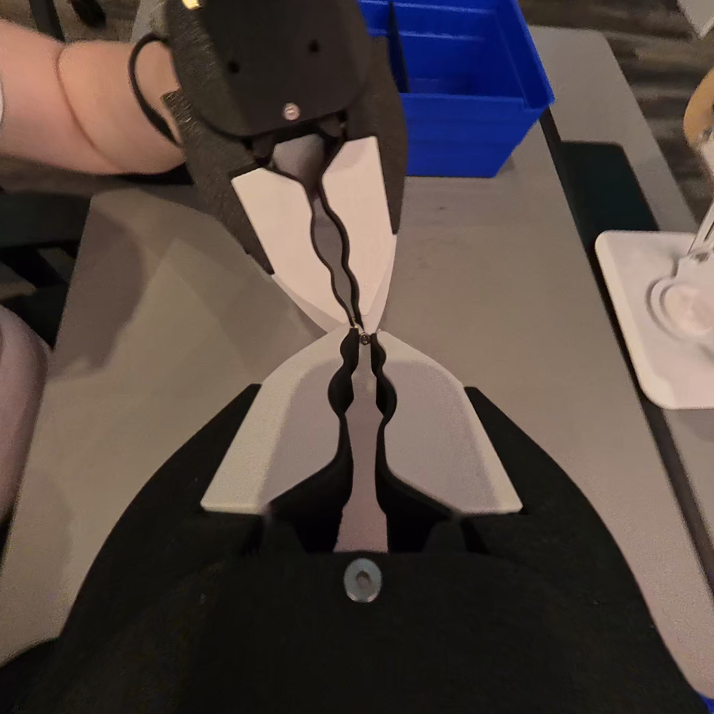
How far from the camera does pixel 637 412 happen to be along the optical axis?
1.054ft

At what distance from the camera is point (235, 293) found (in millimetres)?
335

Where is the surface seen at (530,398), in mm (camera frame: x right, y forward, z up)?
(177, 319, -44)

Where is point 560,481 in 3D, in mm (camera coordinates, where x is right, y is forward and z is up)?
(44, 67, -27)

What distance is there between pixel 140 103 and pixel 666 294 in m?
0.52

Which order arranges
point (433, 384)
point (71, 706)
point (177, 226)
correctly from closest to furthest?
1. point (71, 706)
2. point (433, 384)
3. point (177, 226)

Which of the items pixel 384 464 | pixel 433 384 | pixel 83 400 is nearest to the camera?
pixel 384 464

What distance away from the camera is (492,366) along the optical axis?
32.8 centimetres

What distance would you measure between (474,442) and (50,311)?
23.41 inches

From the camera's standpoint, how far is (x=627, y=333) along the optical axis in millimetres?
347

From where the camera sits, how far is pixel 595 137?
460 mm

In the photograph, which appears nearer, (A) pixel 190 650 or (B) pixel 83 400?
(A) pixel 190 650

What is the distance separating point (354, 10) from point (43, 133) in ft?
1.06

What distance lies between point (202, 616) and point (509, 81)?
1.766 ft

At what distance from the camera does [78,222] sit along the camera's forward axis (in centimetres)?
46.0

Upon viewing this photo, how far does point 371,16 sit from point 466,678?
0.59 metres

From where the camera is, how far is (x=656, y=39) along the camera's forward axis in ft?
6.47

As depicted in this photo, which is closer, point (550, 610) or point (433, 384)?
point (550, 610)

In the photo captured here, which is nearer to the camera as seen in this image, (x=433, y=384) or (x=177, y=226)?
(x=433, y=384)

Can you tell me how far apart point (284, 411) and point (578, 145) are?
1.938 ft

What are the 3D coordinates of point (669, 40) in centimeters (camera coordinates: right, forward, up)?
(198.4, 198.1, 199.8)

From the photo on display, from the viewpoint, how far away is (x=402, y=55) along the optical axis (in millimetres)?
354

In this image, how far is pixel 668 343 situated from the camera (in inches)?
13.69
